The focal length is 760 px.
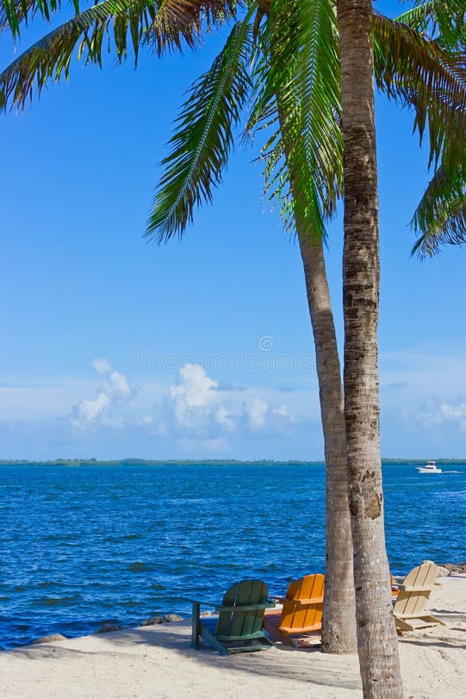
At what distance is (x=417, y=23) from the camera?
1127cm

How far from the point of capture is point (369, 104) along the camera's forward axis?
222 inches

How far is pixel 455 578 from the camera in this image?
1470cm

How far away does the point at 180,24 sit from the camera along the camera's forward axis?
900 centimetres

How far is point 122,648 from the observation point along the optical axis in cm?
922

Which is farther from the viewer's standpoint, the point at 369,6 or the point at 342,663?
the point at 342,663

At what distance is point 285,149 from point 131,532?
33958 millimetres

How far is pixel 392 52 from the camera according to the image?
8101 millimetres

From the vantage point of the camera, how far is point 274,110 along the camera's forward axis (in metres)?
7.86

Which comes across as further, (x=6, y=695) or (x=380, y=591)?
(x=6, y=695)

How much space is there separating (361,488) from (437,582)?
998 centimetres

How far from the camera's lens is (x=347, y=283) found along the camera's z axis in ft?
18.1

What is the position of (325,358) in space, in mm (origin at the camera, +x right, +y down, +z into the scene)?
(1103, 103, 9119)

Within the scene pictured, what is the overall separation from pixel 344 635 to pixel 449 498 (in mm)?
64971

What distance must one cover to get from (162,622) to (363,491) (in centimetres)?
737

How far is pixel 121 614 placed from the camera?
17308mm

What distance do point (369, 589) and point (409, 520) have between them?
42219mm

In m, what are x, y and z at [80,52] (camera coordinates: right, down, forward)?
(-1.75, -3.40, 8.71)

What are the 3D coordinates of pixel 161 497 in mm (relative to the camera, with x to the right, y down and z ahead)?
(-7250, 15027, 77053)

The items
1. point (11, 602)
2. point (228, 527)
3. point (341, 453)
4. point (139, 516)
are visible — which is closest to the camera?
point (341, 453)

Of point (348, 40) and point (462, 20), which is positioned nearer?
point (348, 40)

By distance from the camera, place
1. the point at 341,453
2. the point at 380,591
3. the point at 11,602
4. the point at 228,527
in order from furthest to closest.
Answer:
the point at 228,527
the point at 11,602
the point at 341,453
the point at 380,591

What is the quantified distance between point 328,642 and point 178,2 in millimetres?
7520
